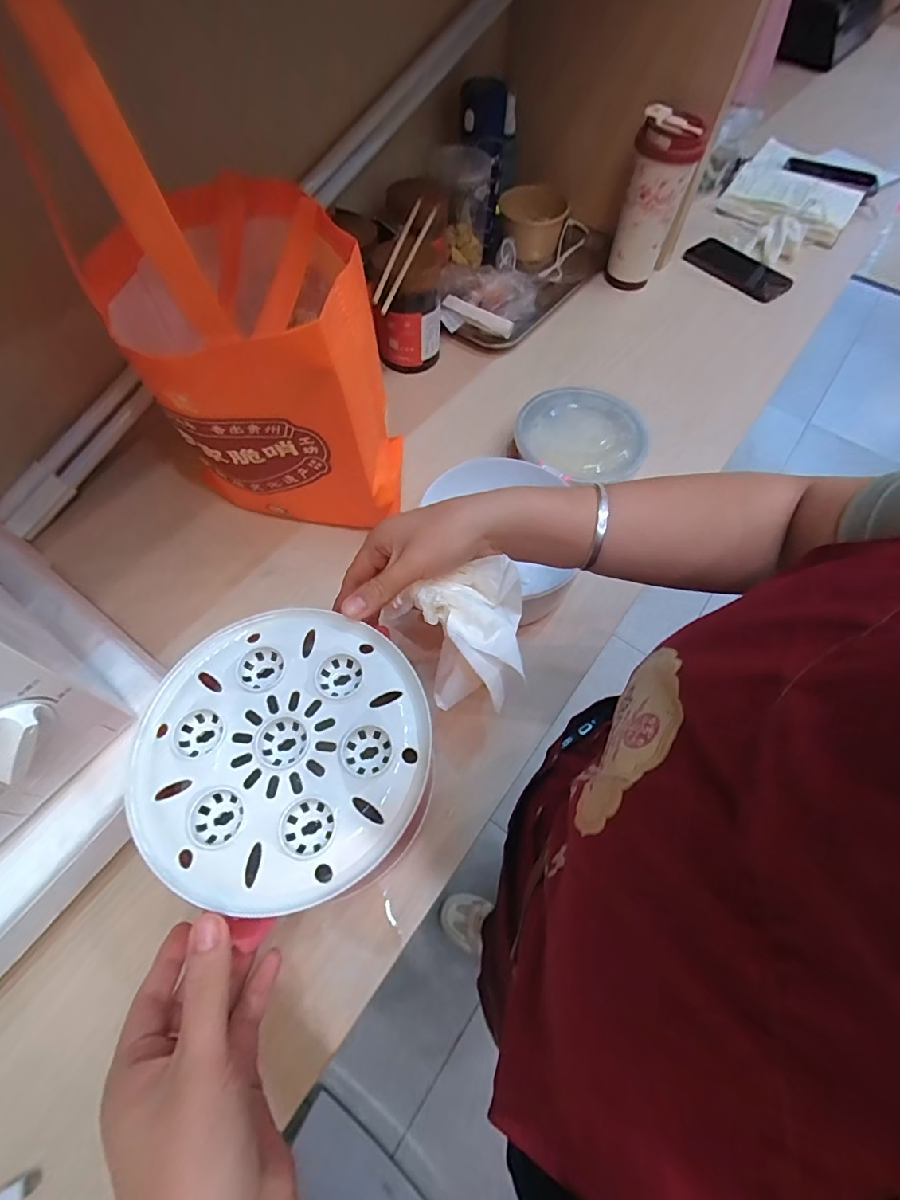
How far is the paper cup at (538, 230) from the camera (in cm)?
78.6
